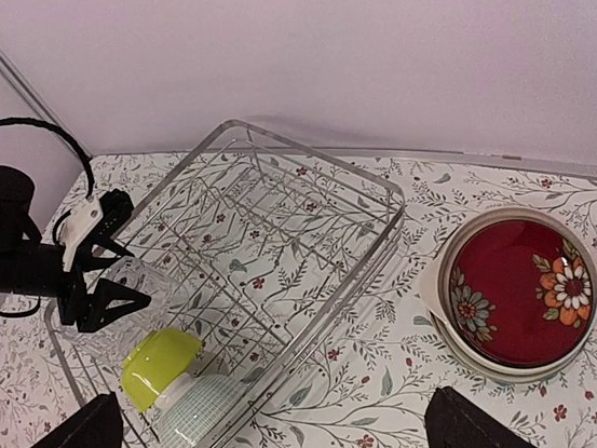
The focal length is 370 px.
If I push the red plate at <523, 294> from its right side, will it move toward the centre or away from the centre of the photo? toward the centre
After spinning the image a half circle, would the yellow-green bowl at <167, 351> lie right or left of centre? right
